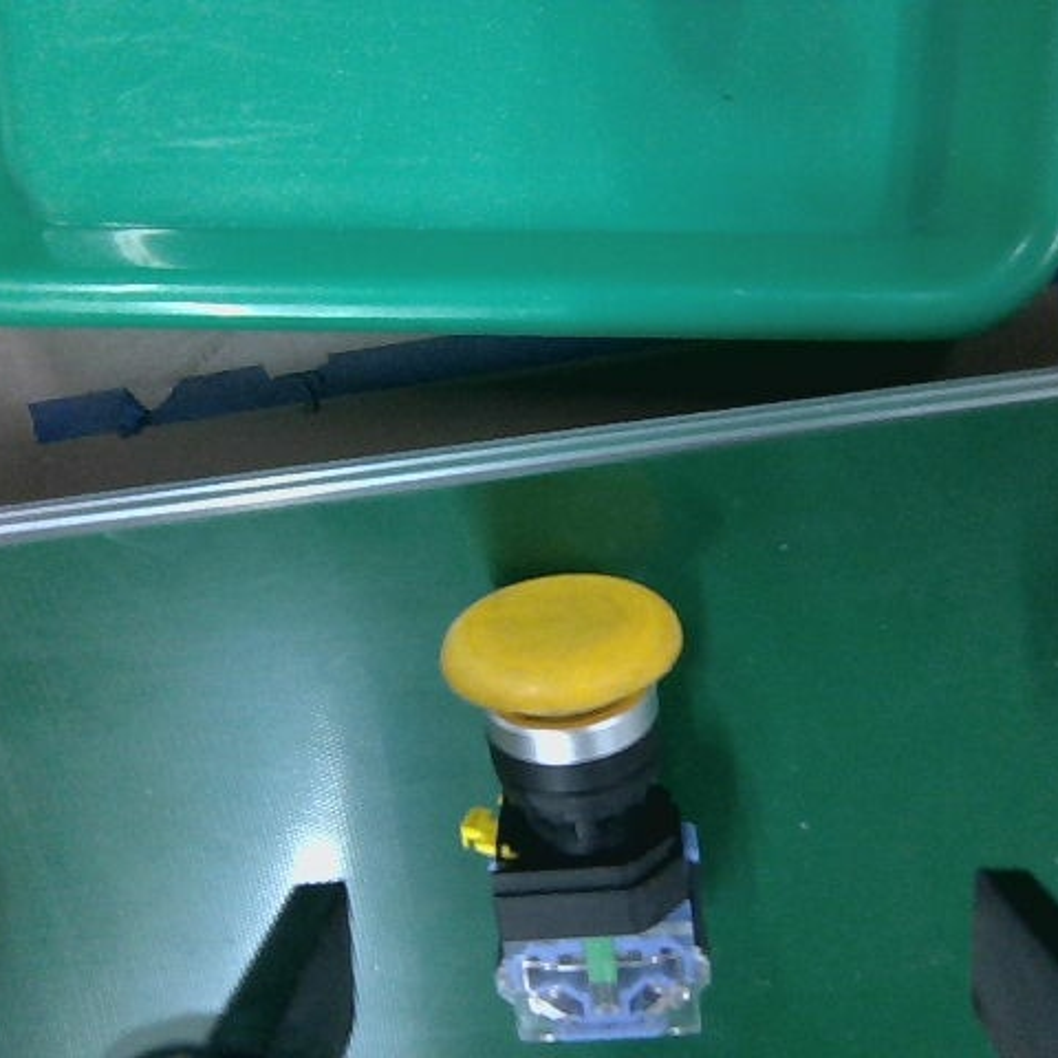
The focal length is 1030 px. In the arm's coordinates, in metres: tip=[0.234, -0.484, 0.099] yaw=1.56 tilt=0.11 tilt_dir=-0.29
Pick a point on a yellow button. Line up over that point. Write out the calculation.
Yellow button: at (567, 644)
Spot straight below the gripper: (652, 851)
Gap right in the image ≈ -0.013 m
Gap up in the image ≈ 0.036 m
Image right, in the arm's axes = (cos(yaw), sin(yaw)) = (cos(1.56), sin(1.56)) = (0.011, 1.000)
Image up, in the arm's axes = (-sin(yaw), cos(yaw)) = (-1.000, 0.011)
Move = gap right × image right + gap up × image up = -0.013 × (0.011, 1.000) + 0.036 × (-1.000, 0.011) = (-0.036, -0.013) m
Goal = tip + move = (0.234, -0.484) + (-0.036, -0.013) = (0.198, -0.497) m
Distance to move = √((-0.036)² + (-0.013)²) = 0.038 m
Lined up already (within 0.02 m)? 0.038 ≥ 0.02, so no
